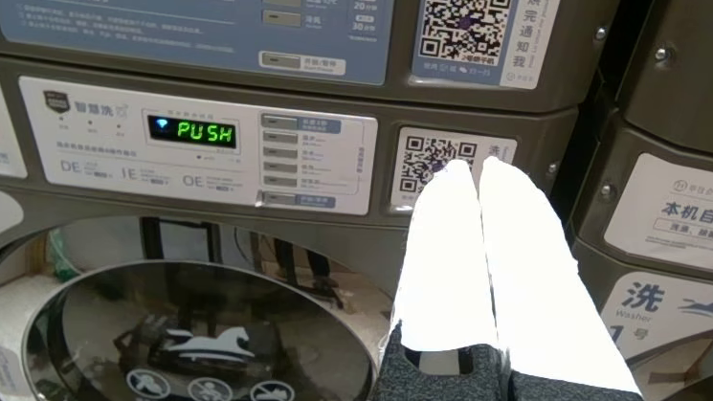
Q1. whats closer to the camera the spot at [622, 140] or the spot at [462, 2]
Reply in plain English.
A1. The spot at [462, 2].

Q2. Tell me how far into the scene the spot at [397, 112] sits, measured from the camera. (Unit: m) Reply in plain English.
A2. Depth: 0.504 meters.

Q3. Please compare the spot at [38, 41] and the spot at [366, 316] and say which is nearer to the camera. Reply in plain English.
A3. It's the spot at [38, 41].

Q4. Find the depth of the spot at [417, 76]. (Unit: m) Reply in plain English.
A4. I'd estimate 0.483 meters.

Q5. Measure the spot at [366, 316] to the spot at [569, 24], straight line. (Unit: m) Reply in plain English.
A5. It's about 0.379 meters.

